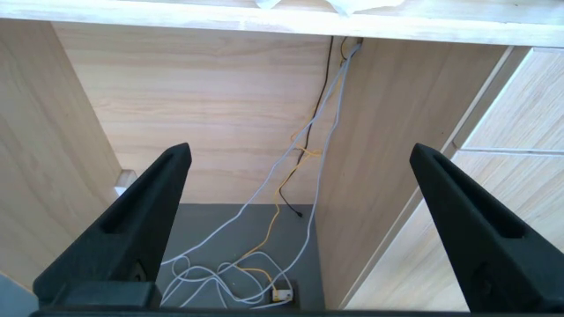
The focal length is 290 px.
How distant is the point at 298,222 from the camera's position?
3.750 feet

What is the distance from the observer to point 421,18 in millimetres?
247

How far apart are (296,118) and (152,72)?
0.415 meters

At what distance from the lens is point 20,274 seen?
0.637m

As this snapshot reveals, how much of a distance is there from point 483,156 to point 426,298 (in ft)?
1.575

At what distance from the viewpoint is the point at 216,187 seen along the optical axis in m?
1.126

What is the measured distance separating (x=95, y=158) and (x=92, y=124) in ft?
0.335

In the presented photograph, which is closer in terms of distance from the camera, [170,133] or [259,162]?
[170,133]

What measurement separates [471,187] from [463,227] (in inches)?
0.61

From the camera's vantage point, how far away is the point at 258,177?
3.538 feet

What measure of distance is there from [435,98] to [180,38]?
0.592 m

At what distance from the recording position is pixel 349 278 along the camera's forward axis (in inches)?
28.71

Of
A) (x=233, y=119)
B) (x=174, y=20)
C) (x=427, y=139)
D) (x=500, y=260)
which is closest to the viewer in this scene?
(x=500, y=260)

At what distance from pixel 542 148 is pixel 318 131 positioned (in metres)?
0.577

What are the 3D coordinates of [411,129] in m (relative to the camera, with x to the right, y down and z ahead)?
(0.207, -0.055, 0.448)

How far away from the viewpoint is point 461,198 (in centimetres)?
9.5

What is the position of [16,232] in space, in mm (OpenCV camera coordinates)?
(-549, 139, 617)

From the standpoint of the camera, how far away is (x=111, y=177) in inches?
37.67

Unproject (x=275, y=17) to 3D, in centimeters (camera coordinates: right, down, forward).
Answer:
(-0.2, -12.3, 24.1)

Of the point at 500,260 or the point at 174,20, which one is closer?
the point at 500,260

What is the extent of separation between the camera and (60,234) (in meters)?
0.741

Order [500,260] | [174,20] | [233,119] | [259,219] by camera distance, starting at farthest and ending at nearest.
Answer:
[259,219] → [233,119] → [174,20] → [500,260]

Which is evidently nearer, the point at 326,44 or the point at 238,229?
the point at 326,44
